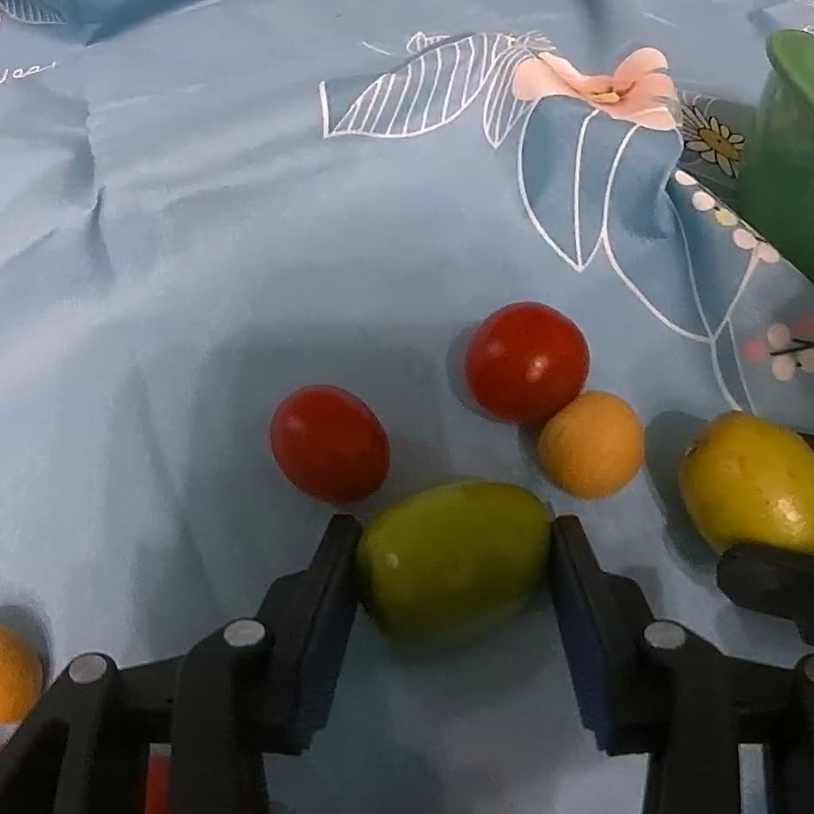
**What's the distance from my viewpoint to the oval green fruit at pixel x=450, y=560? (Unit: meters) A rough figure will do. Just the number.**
0.10

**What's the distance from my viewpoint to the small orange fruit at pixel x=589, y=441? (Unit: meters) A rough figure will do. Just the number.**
0.12

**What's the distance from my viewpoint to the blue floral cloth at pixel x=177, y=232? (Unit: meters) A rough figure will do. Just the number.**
0.15

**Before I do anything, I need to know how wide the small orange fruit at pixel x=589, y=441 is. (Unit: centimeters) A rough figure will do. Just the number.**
3

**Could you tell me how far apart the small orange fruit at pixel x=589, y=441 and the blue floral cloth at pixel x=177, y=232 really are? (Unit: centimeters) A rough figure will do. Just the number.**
14

